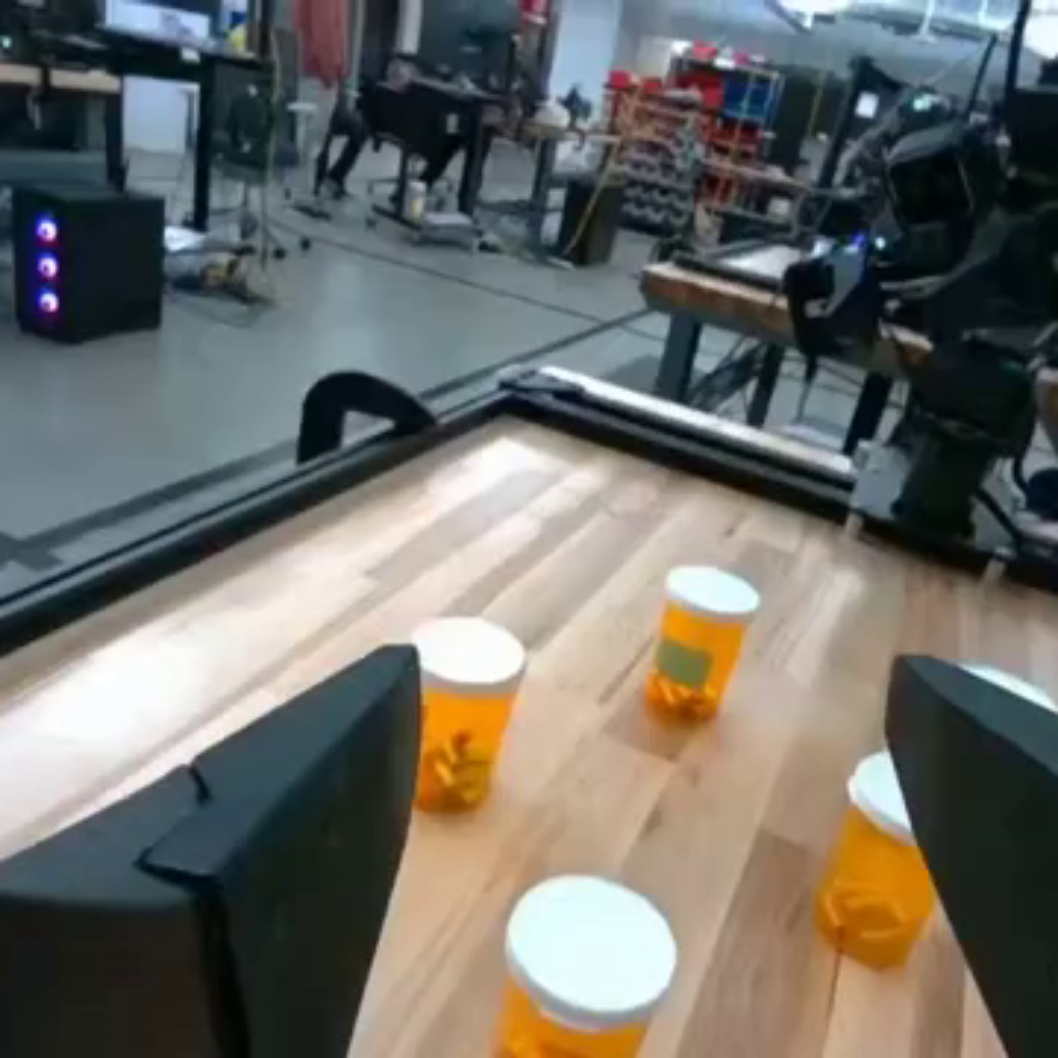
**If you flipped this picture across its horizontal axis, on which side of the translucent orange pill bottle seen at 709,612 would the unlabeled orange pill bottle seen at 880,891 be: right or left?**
Right

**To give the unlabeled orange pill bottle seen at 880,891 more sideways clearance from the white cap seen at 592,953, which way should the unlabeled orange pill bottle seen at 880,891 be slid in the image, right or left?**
Right

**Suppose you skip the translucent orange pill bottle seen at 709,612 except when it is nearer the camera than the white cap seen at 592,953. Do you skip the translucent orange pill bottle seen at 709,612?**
Yes

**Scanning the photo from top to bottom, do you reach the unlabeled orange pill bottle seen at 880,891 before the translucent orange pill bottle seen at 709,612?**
No

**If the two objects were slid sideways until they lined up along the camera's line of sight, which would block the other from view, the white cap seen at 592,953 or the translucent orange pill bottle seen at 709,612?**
The white cap

